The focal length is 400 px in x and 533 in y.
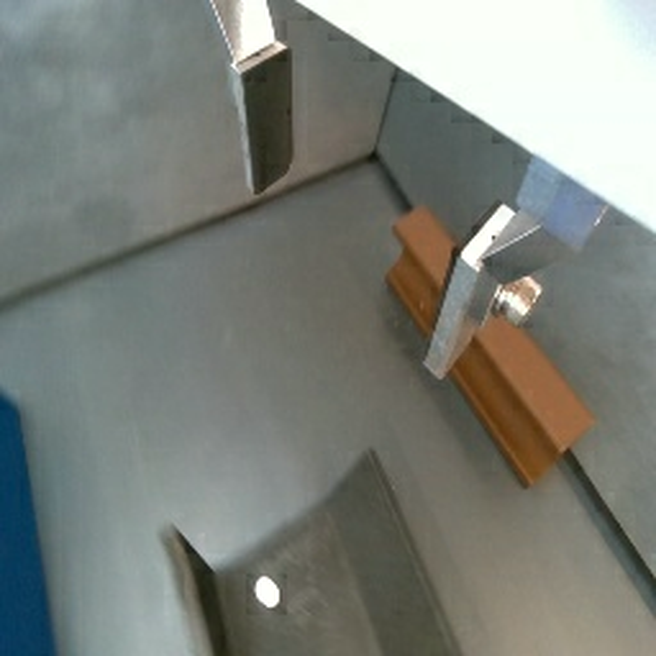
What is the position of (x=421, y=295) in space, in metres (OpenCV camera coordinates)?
(0.073, -0.019, 0.291)

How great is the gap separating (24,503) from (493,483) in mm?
285

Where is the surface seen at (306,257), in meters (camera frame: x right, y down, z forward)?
(-0.012, -0.045, 0.334)

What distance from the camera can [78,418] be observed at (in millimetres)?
272

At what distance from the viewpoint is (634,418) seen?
0.756 feet

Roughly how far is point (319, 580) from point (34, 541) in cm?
16.7

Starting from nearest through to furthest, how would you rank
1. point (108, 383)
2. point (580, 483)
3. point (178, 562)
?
point (178, 562) → point (580, 483) → point (108, 383)

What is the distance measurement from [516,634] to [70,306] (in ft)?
1.138

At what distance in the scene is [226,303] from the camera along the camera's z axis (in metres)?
0.313

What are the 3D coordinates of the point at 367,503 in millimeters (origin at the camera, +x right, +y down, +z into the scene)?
(26, 71, 219)

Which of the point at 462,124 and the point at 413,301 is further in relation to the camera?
the point at 462,124

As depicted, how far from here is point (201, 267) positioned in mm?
330

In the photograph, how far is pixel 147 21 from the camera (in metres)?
0.308

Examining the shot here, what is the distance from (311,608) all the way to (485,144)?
0.897ft

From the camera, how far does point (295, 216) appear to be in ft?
1.161

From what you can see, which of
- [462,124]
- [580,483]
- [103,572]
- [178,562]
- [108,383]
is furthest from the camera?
[462,124]

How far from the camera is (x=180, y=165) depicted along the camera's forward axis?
0.330 m

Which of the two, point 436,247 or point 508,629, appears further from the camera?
point 436,247

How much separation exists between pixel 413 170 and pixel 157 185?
21.6 centimetres

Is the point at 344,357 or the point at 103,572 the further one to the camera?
the point at 344,357

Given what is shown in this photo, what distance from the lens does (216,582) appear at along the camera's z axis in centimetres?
22.0

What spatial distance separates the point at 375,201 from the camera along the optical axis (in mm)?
362

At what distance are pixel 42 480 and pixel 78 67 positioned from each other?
0.225 meters
